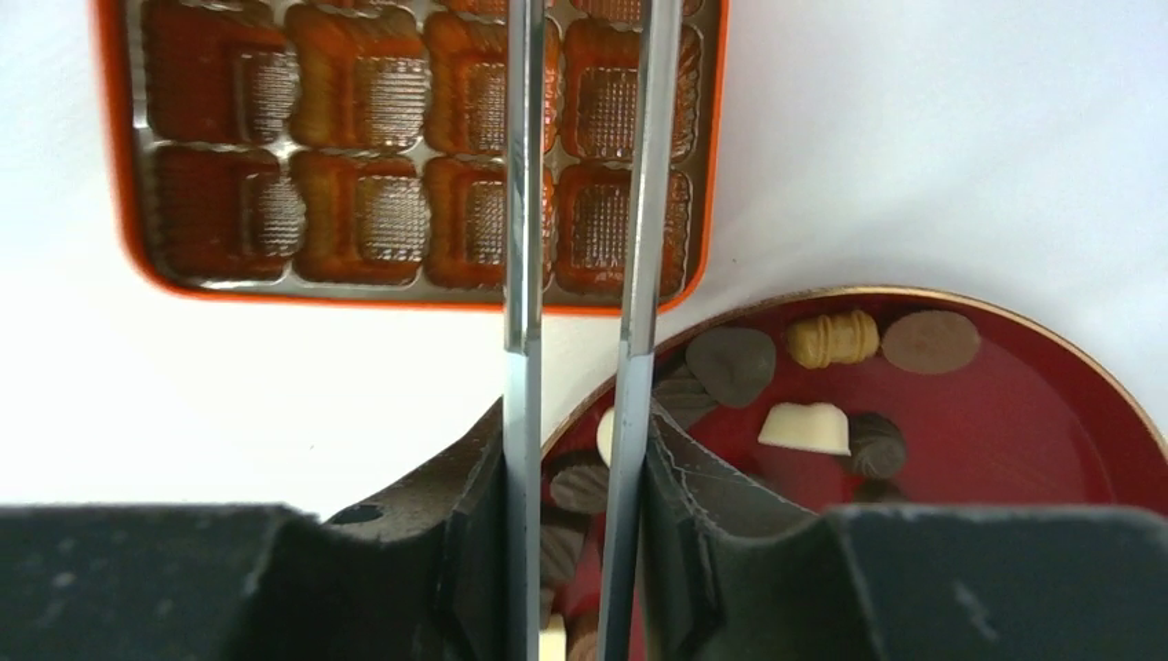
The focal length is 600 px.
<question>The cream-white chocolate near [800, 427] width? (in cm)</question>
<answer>1.7 cm</answer>
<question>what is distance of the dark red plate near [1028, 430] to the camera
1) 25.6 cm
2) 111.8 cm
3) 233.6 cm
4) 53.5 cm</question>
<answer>1</answer>
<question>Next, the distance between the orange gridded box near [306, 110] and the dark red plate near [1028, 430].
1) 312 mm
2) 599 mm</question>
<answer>1</answer>
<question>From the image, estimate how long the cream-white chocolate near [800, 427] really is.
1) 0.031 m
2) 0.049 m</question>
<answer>1</answer>
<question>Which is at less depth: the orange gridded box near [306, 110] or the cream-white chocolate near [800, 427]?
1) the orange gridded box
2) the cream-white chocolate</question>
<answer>1</answer>
